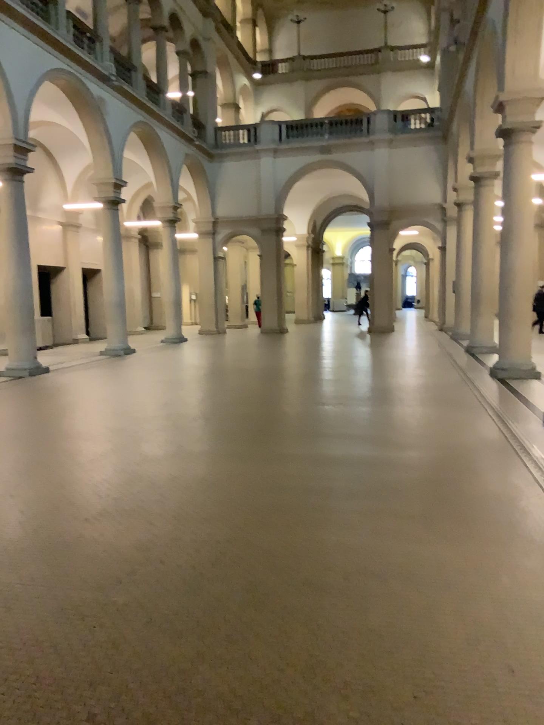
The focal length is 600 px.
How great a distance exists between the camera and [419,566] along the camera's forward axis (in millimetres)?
3307

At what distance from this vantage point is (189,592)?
3070 millimetres

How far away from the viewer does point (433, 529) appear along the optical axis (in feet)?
12.5

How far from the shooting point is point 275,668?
8.04ft

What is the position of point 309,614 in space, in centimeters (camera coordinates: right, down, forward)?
(18, 123, 284)

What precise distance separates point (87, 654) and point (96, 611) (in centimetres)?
34

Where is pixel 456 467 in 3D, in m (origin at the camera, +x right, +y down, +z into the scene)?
(1.53, 0.93, 4.97)

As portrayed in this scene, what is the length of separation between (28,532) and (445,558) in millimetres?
2598

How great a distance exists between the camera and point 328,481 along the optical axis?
4.78 m

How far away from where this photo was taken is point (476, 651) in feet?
8.31

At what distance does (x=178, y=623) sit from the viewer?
2781 millimetres

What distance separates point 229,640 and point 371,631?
0.63m

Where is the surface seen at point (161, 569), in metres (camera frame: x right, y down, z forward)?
(-0.61, 1.19, 3.33)

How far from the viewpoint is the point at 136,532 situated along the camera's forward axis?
3.85m

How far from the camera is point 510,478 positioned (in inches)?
185
